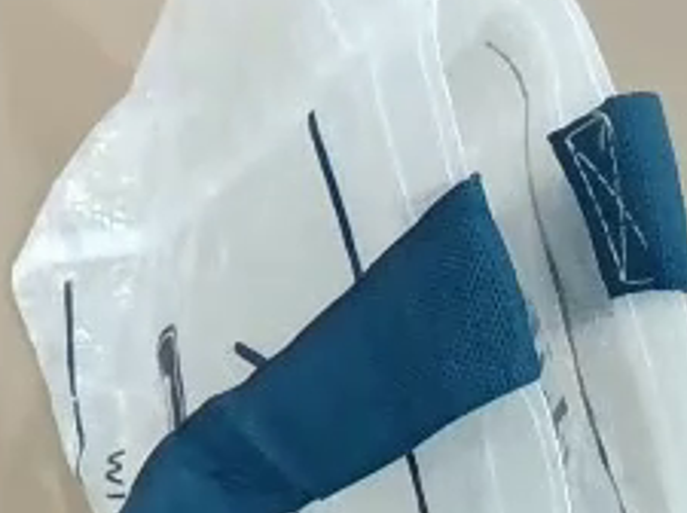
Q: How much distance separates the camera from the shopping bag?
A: Roughly 9 inches
